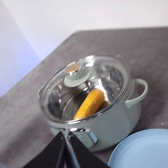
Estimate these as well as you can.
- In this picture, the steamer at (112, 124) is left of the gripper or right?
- right
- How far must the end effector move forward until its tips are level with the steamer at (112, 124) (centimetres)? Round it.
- 24 cm
